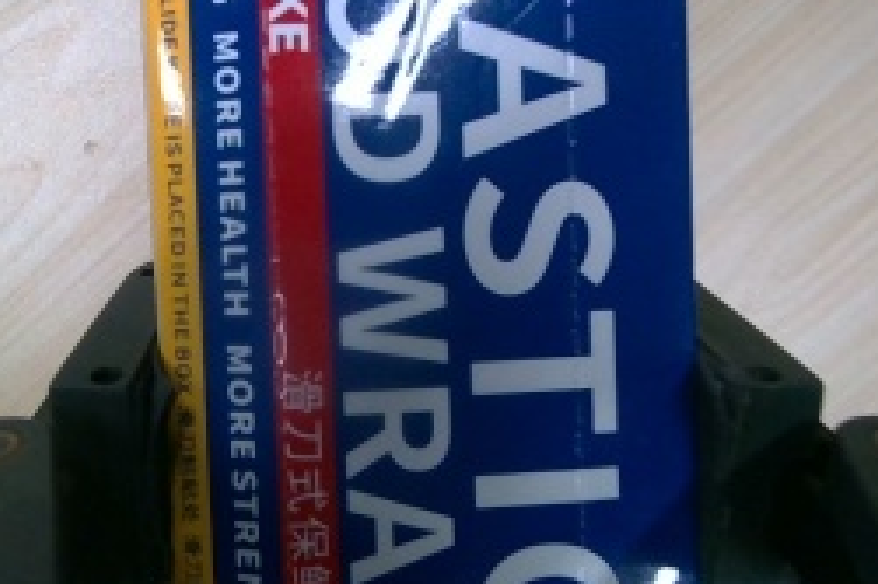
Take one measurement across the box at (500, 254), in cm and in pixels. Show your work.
True size ≈ 5.5 cm
Edge pixels: (157, 264), (692, 249)
Size in pixels = √((692 - 157)² + (264 - 249)²) = 535 px
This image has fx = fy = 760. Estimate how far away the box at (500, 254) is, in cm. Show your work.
Depth = focal length · true size / size in pixels = 760 · 5.5 / 535 = 7.8 cm
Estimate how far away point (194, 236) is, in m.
0.077
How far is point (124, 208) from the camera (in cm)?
20.2
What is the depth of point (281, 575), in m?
0.077
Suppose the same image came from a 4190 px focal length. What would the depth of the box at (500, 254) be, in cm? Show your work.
Depth = focal length · true size / size in pixels = 4190 · 5.5 / 535 = 43.1 cm
